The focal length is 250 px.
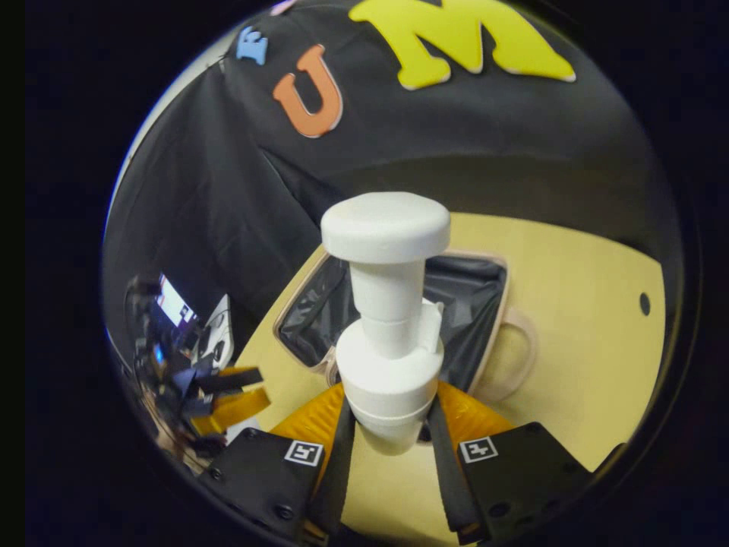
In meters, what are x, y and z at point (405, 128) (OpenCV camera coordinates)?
(0.080, -0.359, 0.454)

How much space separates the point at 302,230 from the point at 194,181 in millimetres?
432

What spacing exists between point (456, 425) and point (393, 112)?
1.901ft

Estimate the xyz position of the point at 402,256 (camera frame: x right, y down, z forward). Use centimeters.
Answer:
(0.9, -0.5, 6.2)

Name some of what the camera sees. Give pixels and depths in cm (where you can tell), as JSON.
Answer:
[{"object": "table", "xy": [587, 365]}, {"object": "pump bottle", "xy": [388, 326], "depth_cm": 8.0}, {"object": "open suitcase", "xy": [470, 293]}]

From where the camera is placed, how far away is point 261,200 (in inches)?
26.26

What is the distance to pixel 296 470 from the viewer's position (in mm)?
57

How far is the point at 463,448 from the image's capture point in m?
0.063

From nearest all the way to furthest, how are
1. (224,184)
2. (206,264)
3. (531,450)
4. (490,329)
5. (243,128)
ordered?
(531,450)
(490,329)
(243,128)
(224,184)
(206,264)

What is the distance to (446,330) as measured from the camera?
347 mm

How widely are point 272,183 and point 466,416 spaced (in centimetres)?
70.2

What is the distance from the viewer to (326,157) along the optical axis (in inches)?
21.26

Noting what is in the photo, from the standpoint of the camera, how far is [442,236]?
65 mm

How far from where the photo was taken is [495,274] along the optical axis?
35.7 cm

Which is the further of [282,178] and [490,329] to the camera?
[282,178]

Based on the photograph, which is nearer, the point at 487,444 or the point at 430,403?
the point at 487,444

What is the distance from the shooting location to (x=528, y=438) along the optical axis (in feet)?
0.190

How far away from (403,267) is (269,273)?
953 millimetres
